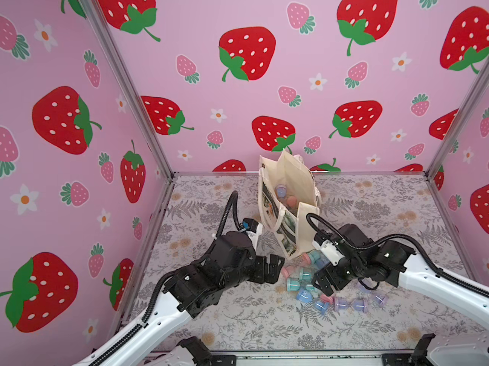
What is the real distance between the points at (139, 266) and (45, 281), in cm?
37.4
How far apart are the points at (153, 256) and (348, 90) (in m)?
0.915
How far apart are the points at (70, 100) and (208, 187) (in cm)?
56.5
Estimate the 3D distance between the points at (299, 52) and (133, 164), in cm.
69.7
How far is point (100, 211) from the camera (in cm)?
82.5
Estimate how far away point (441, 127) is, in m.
1.103
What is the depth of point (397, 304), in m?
0.872
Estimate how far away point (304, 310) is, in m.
0.859
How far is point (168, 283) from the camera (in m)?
0.493
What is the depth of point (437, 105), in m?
1.025
